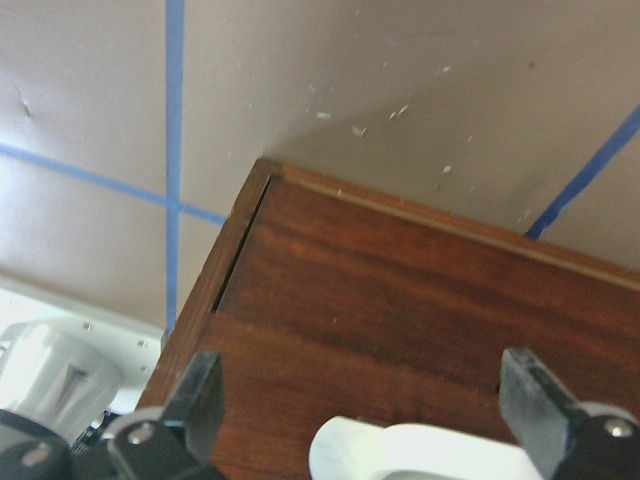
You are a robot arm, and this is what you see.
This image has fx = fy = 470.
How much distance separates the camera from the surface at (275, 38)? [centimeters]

23.8 centimeters

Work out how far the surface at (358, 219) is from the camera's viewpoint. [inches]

10.9 inches

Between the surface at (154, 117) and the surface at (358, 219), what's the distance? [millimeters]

142 millimeters

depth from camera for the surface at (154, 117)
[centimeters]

29.1 centimeters

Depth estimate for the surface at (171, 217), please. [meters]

0.356 meters

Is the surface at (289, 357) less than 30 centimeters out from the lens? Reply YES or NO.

YES

